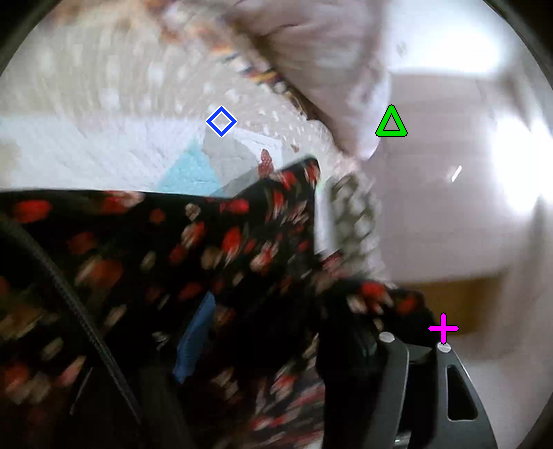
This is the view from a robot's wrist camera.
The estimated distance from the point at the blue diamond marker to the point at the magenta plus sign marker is 3.58 meters.
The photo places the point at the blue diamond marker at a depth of 0.17 meters.
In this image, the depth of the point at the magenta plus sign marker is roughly 2.17 meters.
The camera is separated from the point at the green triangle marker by 1.59 meters.
